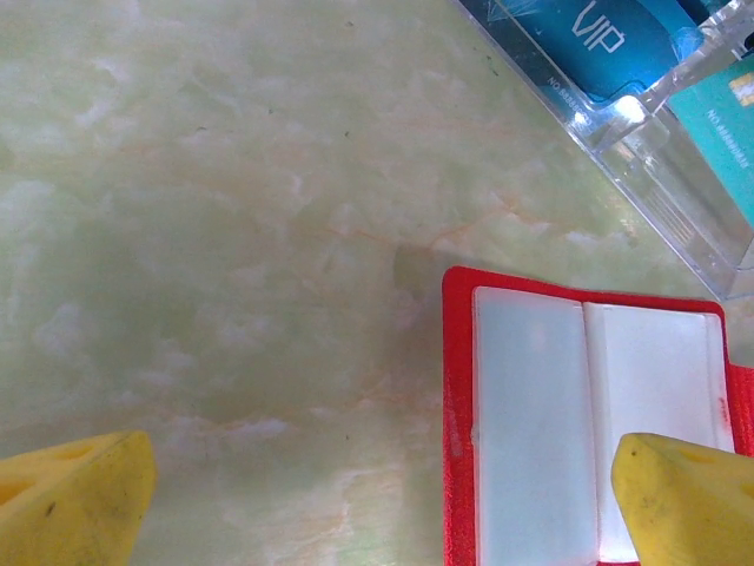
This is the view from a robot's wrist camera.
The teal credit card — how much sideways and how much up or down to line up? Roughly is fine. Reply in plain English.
You'd go 13 cm right and 4 cm up.
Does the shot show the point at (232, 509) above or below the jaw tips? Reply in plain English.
The point at (232, 509) appears below the jaw tips in the shot.
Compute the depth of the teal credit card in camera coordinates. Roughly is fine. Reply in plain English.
About 18 cm from the camera.
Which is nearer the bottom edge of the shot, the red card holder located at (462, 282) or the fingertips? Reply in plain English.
The fingertips are nearer the bottom of the shot than the red card holder located at (462, 282).
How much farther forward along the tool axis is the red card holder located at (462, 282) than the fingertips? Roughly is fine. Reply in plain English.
8 cm ahead.
